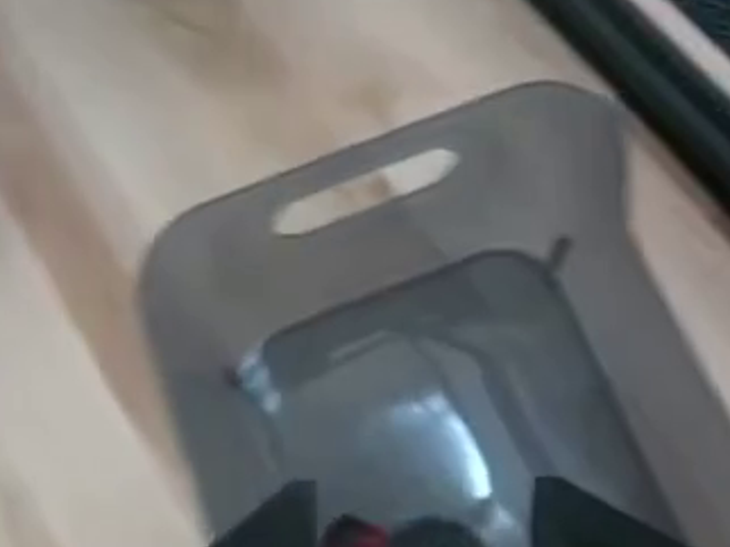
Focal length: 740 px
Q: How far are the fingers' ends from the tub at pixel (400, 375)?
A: 16.0 centimeters
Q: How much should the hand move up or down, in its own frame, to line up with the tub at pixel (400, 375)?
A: 3.8 centimeters down
